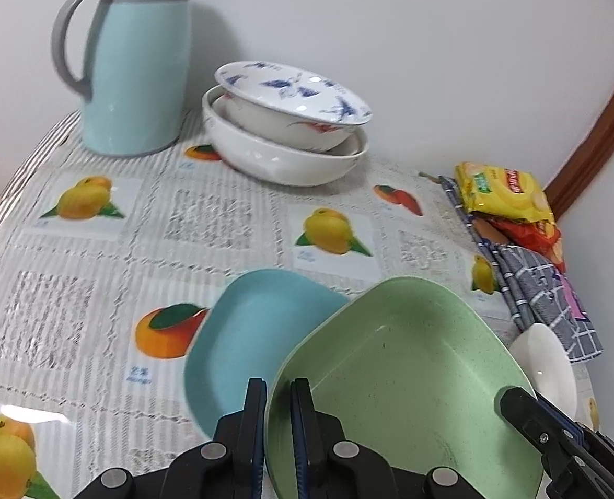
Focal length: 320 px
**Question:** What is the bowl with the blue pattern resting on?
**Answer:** It is stacked on top of a larger white bowl.

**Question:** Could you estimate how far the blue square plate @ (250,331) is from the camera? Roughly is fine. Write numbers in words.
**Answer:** Twenty-two centimetres

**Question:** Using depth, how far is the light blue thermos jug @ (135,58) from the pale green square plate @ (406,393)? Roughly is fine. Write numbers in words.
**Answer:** Thirty-five centimetres

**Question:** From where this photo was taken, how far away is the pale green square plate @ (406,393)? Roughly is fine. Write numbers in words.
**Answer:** Fourteen centimetres

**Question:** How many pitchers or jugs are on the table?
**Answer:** Just one

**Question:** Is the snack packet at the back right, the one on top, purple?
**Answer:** No, the packet on top at the back right is yellow.

